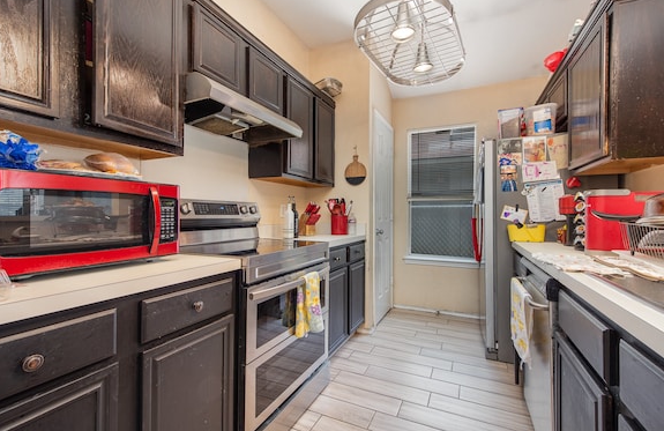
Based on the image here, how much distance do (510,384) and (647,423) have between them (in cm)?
175

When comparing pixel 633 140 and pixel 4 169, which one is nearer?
pixel 4 169

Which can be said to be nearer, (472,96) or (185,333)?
(185,333)

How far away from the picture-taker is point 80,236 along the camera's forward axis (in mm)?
971

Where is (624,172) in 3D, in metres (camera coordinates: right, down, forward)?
(1.90, -0.28, 1.97)

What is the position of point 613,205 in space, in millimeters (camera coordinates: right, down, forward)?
(1388, -53, 1497)

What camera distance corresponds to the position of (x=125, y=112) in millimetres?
1259

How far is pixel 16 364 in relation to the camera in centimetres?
68

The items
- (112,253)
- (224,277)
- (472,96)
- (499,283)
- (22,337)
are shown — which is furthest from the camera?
(472,96)

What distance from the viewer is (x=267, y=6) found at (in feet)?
8.27

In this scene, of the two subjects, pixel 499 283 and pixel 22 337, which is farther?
pixel 499 283

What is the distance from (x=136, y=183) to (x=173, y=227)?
219mm

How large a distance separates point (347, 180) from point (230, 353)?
2.01 m

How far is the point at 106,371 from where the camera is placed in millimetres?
865

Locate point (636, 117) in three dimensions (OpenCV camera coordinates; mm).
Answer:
(1447, -468, 1432)

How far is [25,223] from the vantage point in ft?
2.75

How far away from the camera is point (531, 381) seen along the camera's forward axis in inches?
63.7

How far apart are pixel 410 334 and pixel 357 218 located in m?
1.21

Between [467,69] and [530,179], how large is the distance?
1.53 metres

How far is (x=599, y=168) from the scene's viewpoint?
1798 mm

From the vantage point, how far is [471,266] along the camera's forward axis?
3.40 m

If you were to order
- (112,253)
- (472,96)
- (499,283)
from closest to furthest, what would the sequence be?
(112,253) → (499,283) → (472,96)

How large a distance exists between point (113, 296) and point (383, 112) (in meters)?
3.09
